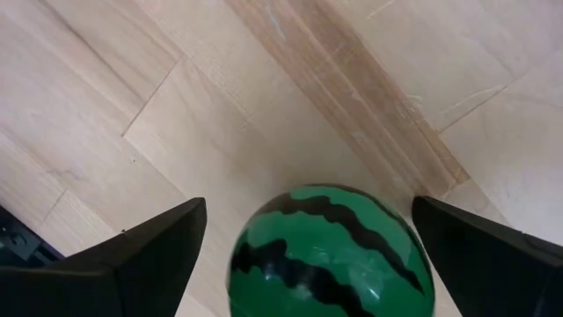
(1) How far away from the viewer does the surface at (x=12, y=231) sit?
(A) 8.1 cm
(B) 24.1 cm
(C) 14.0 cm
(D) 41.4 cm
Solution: C
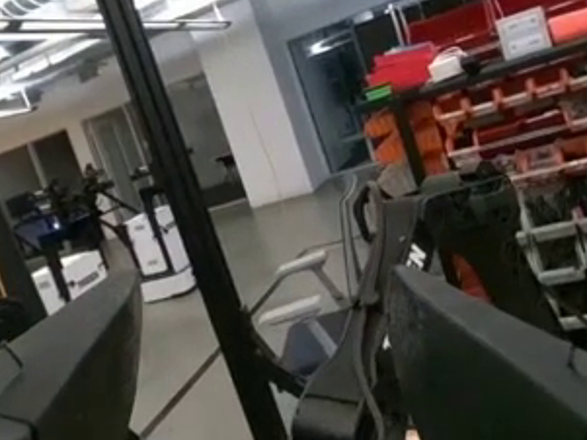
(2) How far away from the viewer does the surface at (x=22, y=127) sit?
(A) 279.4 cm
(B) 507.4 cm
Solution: B
